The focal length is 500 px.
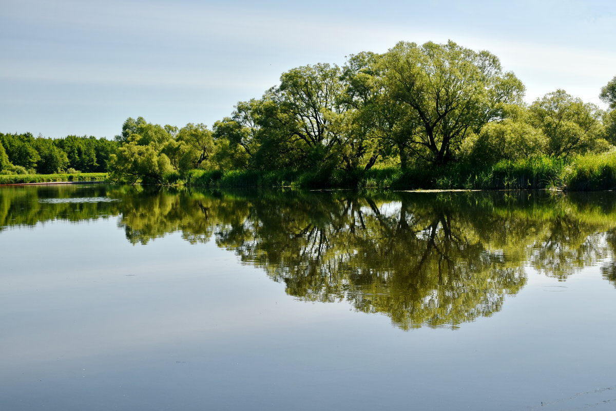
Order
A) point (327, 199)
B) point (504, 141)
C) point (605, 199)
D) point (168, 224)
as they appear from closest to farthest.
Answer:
point (168, 224), point (605, 199), point (327, 199), point (504, 141)

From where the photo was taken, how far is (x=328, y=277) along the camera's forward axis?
321 inches

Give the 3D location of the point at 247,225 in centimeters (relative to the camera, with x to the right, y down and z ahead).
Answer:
(-197, 64, 1622)

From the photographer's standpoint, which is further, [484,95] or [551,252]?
[484,95]

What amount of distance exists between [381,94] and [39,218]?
98.4ft

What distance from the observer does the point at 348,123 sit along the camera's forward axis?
1784 inches

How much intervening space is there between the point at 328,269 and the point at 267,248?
290 centimetres

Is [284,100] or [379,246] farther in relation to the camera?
[284,100]

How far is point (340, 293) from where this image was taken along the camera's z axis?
711 cm

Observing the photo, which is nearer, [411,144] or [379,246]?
[379,246]

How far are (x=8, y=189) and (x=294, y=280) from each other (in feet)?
239

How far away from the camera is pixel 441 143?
42.0m

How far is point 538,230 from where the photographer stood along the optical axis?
12.8 m

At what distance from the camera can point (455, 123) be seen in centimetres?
3872

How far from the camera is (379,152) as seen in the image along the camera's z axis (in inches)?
1777

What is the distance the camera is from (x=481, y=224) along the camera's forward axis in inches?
559

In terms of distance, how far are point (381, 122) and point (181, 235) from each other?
29035 millimetres

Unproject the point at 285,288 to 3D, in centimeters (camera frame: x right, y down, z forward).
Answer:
(-35, 127, 760)

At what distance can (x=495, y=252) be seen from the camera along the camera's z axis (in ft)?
32.2

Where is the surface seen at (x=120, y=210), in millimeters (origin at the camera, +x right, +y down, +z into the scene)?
(-9418, 245, 25016)

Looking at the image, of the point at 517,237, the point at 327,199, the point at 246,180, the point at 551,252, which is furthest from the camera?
the point at 246,180

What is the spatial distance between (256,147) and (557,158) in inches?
1370

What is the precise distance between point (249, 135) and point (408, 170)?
2652 centimetres
